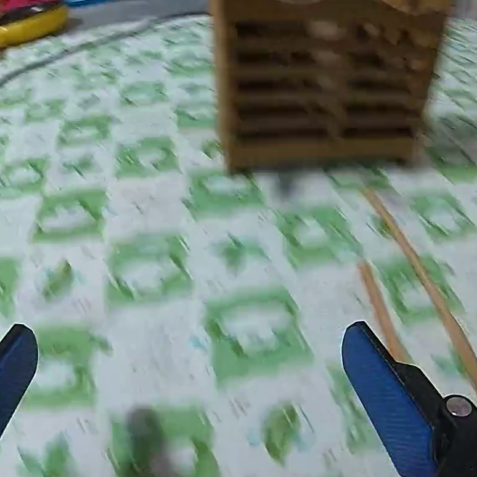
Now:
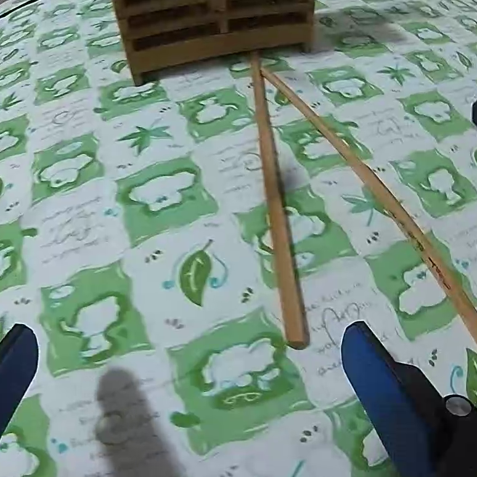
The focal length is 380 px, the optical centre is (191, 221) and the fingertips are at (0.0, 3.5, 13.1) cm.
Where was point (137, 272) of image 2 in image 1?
[222, 423]
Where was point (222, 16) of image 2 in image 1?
[334, 123]
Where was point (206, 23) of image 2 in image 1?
[316, 126]
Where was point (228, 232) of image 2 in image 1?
[320, 389]
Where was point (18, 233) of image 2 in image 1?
[88, 343]
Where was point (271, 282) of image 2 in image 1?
[353, 447]
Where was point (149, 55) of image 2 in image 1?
[251, 151]
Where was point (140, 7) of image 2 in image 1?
[252, 96]
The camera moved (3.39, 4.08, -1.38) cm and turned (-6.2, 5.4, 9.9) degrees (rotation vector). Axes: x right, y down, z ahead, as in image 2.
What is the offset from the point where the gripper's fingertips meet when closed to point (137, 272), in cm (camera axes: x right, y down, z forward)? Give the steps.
Match in image 1: (222, 423)
Lens distortion: too large to triangulate
Depth ≈ 16.1 cm
Right of the camera = (x − centre x) × depth / focal length = (137 − 191) × 16.1 / 380 = -2.3 cm
Down from the camera = (y − centre y) × depth / focal length = (272 − 221) × 16.1 / 380 = 2.2 cm
From the fingertips = (right, down, depth) − fingertips = (-2.3, 2.2, 16.1) − (0.0, 3.5, 13.1) = (-2.3, -1.3, 3.0) cm
If I closed now, would that point be between the fingertips? no
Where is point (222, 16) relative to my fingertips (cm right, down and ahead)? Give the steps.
Match in image 1: (334, 123)
Lens distortion: too large to triangulate
Depth ≈ 22.8 cm
Right of the camera ≈ 2.1 cm
Down from the camera ≈ -13.7 cm
From the fingertips = (right, down, depth) − fingertips = (2.1, -13.7, 22.8) − (0.0, 3.5, 13.1) = (2.1, -17.2, 9.7) cm
If I closed now, would that point be between the fingertips? no
